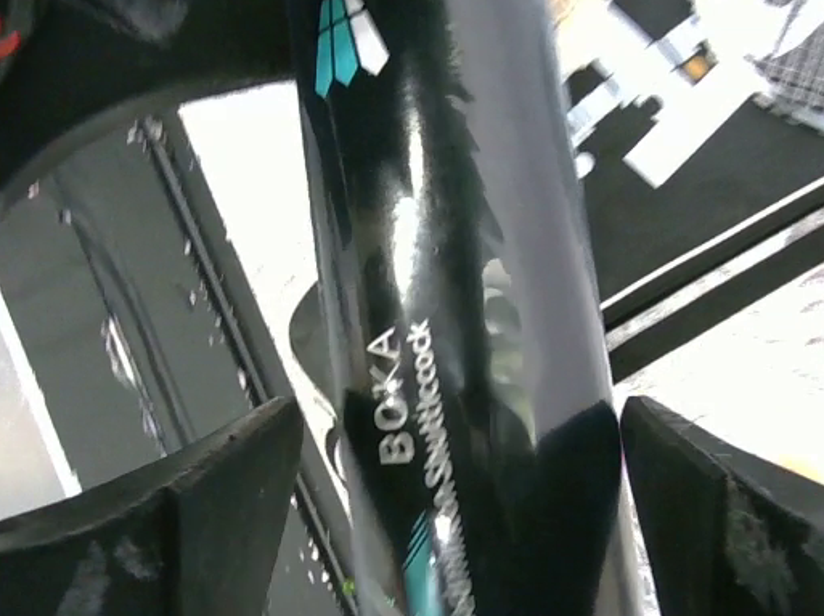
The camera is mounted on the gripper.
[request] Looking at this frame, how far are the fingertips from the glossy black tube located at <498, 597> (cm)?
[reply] 4.5 cm.
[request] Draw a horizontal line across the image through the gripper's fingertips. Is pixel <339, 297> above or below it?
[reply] Above.
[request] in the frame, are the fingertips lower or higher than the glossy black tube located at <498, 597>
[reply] Higher.
